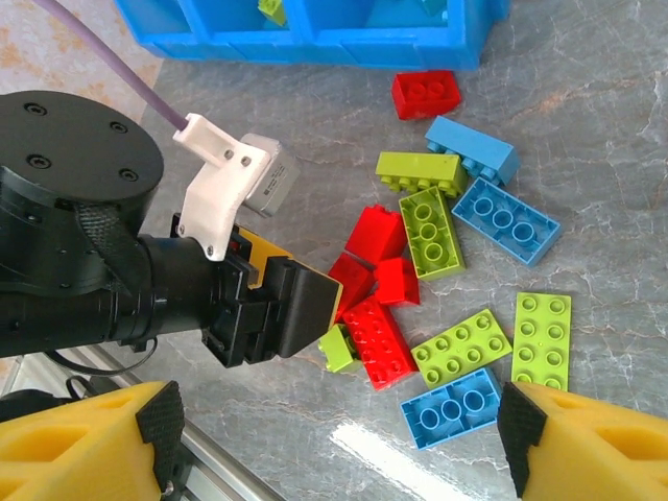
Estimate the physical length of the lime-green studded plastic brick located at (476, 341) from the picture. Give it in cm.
6.3 centimetres
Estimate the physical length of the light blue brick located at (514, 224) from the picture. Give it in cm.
6.6 centimetres
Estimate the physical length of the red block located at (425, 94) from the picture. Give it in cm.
5.4 centimetres
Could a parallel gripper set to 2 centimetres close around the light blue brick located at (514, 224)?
no
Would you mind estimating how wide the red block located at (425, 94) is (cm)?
3.7 centimetres
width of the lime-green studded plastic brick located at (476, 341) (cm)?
3.0 centimetres
